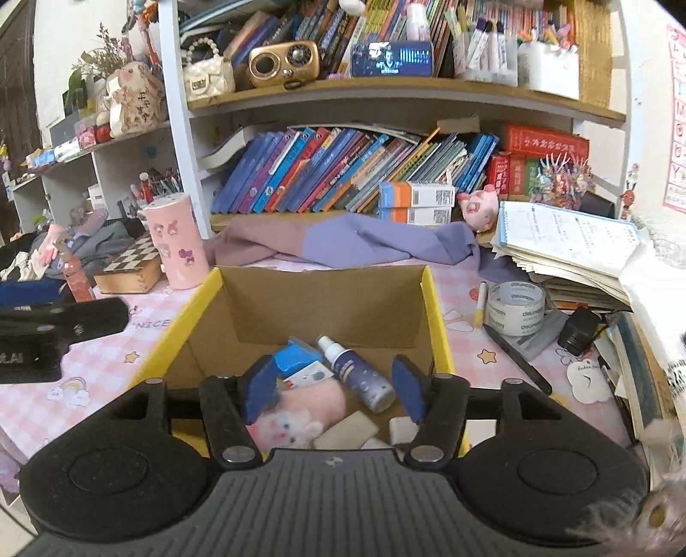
Checking the spot at pixel (377, 221) against the spot at pixel (415, 339), the farther from the camera turns out to be the spot at pixel (377, 221).
The scene depth at the spot at pixel (369, 429) is 9.9 in.
Relative to the camera, the spot at pixel (98, 145) sits at a depth of 27.4 in.
Depth comparison of the spot at pixel (131, 141) and the spot at pixel (355, 121): the farther is the spot at pixel (131, 141).
The direct distance between the spot at pixel (398, 103) and the spot at pixel (131, 141) works out to 33.9 in.
The camera's distance to the spot at pixel (398, 103) comes out to 25.8 in.
